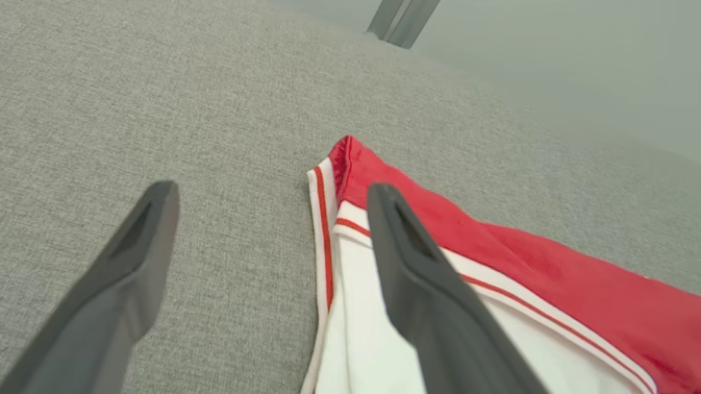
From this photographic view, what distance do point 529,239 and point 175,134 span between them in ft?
0.664

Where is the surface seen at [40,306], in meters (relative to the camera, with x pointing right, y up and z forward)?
(-0.116, -0.042, 0.160)

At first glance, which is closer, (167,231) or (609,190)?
(167,231)

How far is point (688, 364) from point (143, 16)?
383 millimetres

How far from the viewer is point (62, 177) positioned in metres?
0.194

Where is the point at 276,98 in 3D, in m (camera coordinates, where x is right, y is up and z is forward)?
(-0.047, 0.064, 0.296)

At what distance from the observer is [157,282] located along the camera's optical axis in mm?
82

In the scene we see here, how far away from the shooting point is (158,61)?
0.272 m

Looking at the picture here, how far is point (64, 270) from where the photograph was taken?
17.1 cm

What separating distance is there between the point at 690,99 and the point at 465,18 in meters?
0.433

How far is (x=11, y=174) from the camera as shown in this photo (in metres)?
0.184

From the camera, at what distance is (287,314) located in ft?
0.670

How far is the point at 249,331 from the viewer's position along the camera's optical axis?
19.2 cm

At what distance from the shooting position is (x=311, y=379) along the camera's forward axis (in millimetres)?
189

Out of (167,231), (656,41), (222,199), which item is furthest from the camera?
(656,41)

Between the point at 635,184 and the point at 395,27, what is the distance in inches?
17.64

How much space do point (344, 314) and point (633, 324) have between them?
0.168 metres

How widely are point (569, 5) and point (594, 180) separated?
45.4 cm

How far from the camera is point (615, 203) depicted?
1.286 ft

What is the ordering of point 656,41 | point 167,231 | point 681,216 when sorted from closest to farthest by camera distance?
point 167,231, point 681,216, point 656,41

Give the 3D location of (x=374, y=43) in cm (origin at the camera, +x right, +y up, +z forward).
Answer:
(2.2, 14.2, 43.6)

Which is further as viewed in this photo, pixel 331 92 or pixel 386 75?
pixel 386 75

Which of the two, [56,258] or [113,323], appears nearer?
[113,323]
